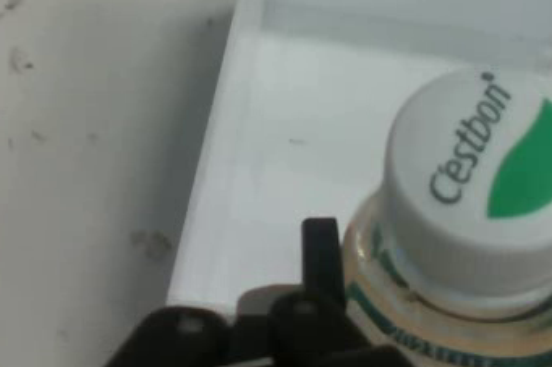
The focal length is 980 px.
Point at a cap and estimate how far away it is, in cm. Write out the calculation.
Position in the image: (496, 173)
Edge pixels: (470, 312), (514, 72)
Span in the image = sqrt((514 - 470)^2 + (312 - 72)^2) = 244 px
Physical span: about 3.8 cm
Depth = focal length * physical span / span in the image = 980 * 3.8 / 244 = 15.3 cm
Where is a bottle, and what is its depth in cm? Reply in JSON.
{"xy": [471, 264], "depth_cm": 14.1}
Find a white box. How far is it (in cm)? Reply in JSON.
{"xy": [360, 8], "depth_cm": 51.0}
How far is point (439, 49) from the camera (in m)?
0.505
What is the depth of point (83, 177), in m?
0.471
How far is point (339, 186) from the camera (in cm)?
46.7
